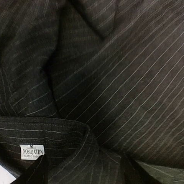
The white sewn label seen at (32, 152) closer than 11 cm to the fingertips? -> Yes
